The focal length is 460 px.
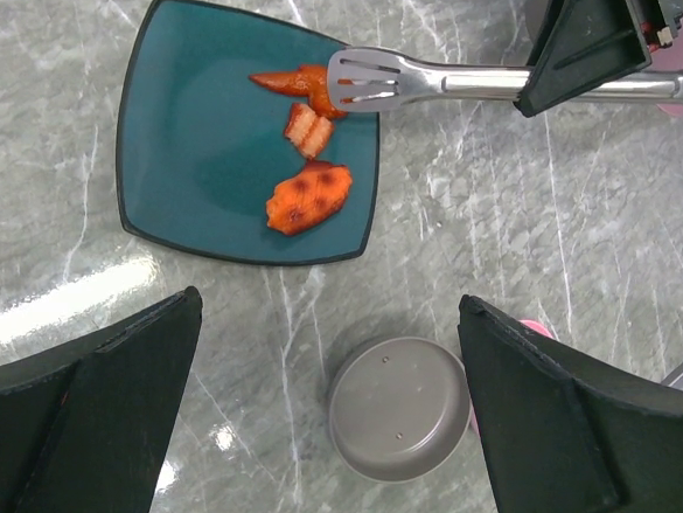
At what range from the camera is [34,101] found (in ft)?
0.981

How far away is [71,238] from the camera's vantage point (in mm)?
298

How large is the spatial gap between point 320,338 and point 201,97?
197 millimetres

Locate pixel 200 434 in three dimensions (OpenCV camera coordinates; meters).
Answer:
(-0.096, 0.121, 0.313)

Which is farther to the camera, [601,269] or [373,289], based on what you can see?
[601,269]

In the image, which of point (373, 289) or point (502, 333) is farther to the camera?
point (373, 289)

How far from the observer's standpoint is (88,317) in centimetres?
29.7

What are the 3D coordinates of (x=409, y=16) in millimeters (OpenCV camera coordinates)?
(62, -220, 414)

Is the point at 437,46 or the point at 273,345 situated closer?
the point at 273,345

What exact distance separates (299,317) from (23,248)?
0.610ft

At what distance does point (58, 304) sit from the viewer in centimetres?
29.2

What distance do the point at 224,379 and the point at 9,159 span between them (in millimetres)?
200

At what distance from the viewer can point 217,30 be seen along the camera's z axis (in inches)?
12.93

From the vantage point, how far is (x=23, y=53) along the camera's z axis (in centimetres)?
30.0

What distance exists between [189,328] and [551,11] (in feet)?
1.090

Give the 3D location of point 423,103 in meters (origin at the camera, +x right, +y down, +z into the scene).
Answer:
(0.074, -0.138, 0.408)

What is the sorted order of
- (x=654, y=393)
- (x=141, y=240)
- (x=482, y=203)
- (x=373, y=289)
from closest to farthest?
(x=654, y=393), (x=141, y=240), (x=373, y=289), (x=482, y=203)

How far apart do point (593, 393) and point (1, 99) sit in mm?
362

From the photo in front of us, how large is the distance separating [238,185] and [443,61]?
0.767 ft

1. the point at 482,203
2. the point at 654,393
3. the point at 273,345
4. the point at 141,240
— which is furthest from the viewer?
the point at 482,203

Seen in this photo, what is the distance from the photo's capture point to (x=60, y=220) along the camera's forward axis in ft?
0.973

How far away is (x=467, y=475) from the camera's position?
15.09 inches

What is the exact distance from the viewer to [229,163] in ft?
1.073
